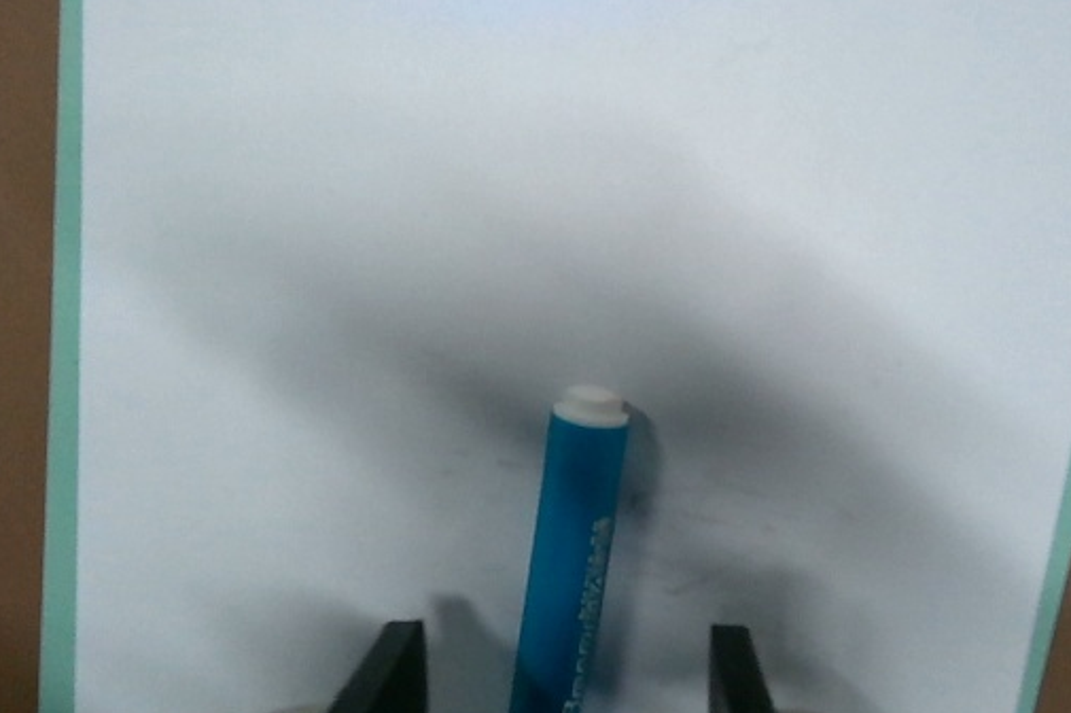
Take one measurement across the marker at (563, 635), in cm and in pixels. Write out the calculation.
Actual size ≈ 1.6 cm
Edges: (520, 628), (595, 641)
Size in the image = √((595 − 520)² + (641 − 628)²) = 76 px
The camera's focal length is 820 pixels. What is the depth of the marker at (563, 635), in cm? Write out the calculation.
Distance = focal length × actual size ÷ size in the image = 820 × 1.6 ÷ 76 = 17.3 cm
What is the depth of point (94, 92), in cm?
16.7
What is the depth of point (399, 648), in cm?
14.4
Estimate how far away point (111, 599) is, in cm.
18.3
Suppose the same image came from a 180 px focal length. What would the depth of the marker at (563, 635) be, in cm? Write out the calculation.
Distance = focal length × actual size ÷ size in the image = 180 × 1.6 ÷ 76 = 3.8 cm
